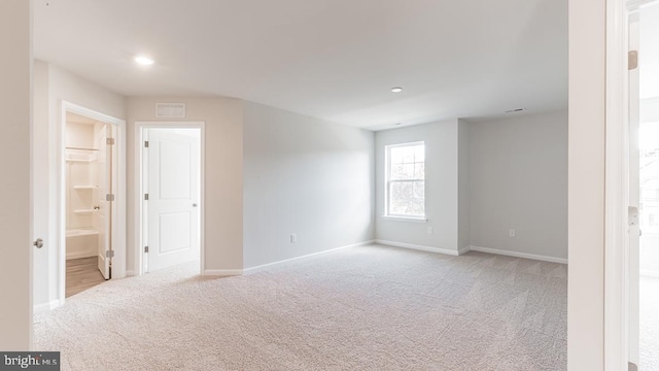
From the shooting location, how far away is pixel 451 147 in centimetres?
526

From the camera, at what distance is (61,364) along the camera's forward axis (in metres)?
1.98

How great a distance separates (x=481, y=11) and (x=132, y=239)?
4.58 meters

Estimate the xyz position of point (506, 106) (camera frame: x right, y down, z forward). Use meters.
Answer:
(2.65, -1.18, 4.42)

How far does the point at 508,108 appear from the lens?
454 centimetres

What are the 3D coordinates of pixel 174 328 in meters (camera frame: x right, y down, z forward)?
(-1.31, 1.21, 2.49)

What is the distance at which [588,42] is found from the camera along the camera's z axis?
1414 millimetres

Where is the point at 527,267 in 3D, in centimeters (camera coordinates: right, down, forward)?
(290, 120, 432)

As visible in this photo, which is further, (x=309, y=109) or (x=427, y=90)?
(x=309, y=109)

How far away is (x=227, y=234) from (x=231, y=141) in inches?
49.6

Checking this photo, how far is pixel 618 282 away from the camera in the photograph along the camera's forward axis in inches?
53.0

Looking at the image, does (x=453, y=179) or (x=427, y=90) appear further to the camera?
(x=453, y=179)

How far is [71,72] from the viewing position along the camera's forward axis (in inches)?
122

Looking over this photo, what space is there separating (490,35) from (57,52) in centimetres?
373

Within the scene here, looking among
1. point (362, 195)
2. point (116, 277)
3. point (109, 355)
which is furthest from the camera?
point (362, 195)

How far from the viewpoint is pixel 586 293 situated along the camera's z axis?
142 centimetres

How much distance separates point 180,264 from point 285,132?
2.61 m

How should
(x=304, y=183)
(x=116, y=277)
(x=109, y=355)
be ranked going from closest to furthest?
(x=109, y=355) < (x=116, y=277) < (x=304, y=183)

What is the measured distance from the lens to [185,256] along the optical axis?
4676 millimetres

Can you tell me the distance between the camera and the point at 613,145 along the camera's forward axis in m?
1.35

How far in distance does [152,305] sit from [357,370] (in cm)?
224

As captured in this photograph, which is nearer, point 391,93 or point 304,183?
point 391,93

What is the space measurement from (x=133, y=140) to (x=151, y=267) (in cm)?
177
